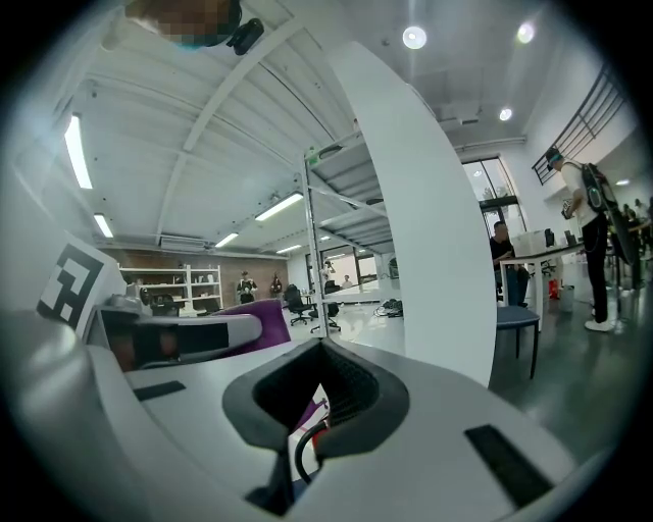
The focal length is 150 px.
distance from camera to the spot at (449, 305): 0.321 m
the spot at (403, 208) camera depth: 0.394 m
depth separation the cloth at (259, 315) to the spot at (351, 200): 0.594 m
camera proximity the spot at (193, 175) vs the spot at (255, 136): the spot at (255, 136)
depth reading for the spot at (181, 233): 3.399 m
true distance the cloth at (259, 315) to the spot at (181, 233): 5.217 m
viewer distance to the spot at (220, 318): 0.102 m
